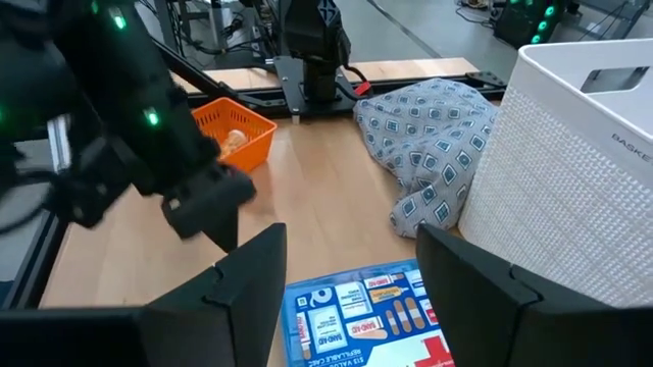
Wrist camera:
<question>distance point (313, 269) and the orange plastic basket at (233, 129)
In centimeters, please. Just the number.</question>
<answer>25.7</answer>
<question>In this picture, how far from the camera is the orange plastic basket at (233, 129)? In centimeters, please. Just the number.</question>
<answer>49.8</answer>
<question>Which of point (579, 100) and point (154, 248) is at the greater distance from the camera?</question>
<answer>point (154, 248)</answer>
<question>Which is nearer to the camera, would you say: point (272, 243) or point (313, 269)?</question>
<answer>point (272, 243)</answer>
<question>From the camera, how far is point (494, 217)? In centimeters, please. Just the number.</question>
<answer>33.8</answer>
